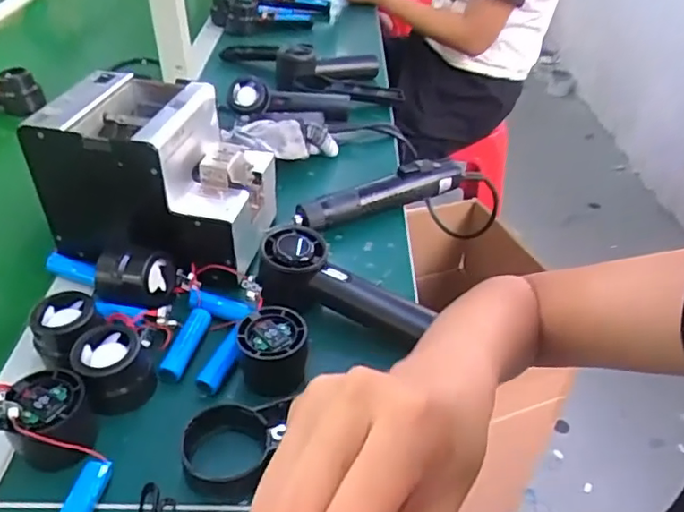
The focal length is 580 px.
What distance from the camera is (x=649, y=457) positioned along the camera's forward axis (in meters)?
1.189

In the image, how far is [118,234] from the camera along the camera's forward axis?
0.545 metres

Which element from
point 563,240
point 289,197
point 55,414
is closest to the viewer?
point 55,414

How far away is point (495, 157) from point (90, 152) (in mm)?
1157

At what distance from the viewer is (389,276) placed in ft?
1.823

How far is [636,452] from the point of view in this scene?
3.921ft

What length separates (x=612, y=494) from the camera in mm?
1151

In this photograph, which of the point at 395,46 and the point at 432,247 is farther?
the point at 395,46

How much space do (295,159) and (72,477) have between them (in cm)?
41.2

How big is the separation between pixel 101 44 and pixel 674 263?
153.1 centimetres

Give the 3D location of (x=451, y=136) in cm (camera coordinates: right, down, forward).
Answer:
(25.2, -27.4, 133.6)

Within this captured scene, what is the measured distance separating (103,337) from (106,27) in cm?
127.4

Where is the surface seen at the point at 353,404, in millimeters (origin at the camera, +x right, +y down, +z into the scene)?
(3, 46, 179)

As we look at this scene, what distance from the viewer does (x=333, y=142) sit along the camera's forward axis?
0.713 metres

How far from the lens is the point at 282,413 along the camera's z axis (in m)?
0.414

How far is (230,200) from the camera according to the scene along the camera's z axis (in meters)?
0.511

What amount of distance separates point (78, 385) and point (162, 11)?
575mm

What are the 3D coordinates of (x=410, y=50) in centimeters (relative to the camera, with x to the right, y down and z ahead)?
(14.8, -44.4, 125.6)

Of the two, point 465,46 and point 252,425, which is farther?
point 465,46

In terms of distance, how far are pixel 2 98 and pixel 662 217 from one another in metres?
1.835

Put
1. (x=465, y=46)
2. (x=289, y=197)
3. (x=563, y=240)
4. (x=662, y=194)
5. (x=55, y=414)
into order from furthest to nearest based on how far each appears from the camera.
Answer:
(x=662, y=194) → (x=563, y=240) → (x=465, y=46) → (x=289, y=197) → (x=55, y=414)

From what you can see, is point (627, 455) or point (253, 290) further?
point (627, 455)

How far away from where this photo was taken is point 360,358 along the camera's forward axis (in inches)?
18.82
